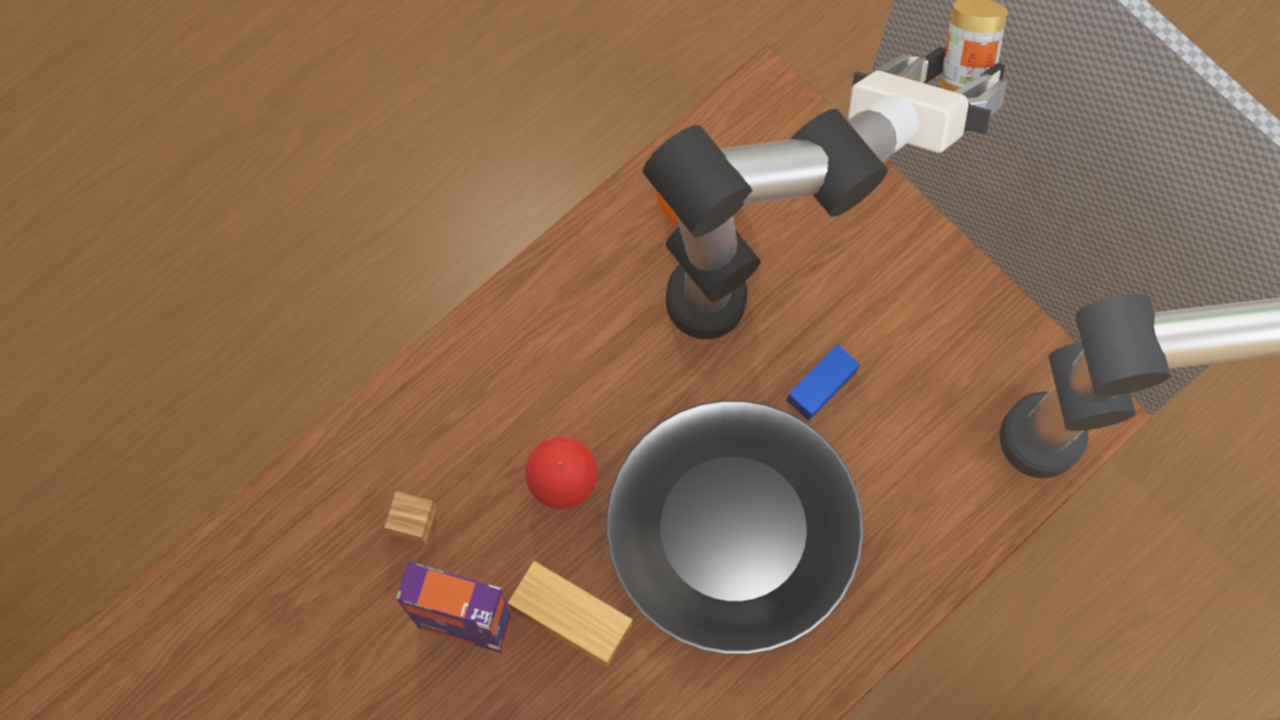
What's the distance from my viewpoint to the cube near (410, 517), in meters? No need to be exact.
1.6 meters, roughly.

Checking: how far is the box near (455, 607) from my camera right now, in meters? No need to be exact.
It's roughly 1.4 meters from the lens.

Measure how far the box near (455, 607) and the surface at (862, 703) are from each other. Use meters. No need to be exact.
I get 1.1 meters.

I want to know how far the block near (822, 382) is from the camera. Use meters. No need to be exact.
1.7 meters, roughly.

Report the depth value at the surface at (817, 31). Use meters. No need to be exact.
Close to 2.7 meters.

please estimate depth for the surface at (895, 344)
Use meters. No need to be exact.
Maybe 1.7 meters.

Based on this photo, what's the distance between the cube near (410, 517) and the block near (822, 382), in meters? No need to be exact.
approx 0.4 meters

